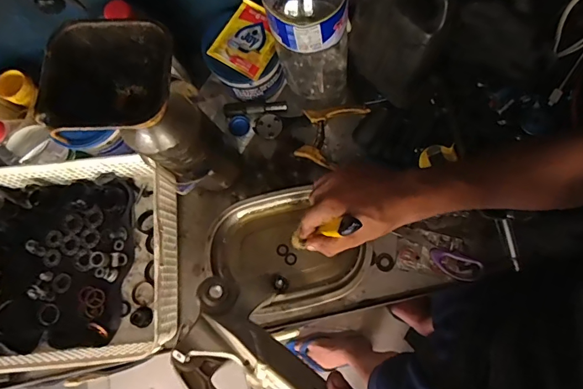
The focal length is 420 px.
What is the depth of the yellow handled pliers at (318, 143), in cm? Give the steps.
Edges: (293, 155), (370, 110)
Real size across the line of sight ≈ 13.2 cm
Apparent size = sqrt((370 - 293)^2 + (155 - 110)^2) = 89 px
Distance from the camera = focal length * real size / apparent size = 420 * 13.2 / 89 = 62.3 cm
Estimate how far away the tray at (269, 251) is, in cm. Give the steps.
Edges: (227, 209), (326, 313)
Real size across the line of sight ≈ 19.7 cm
Apparent size = sqrt((326 - 227)^2 + (313 - 209)^2) = 144 px
Distance from the camera = focal length * real size / apparent size = 420 * 19.7 / 144 = 57.5 cm
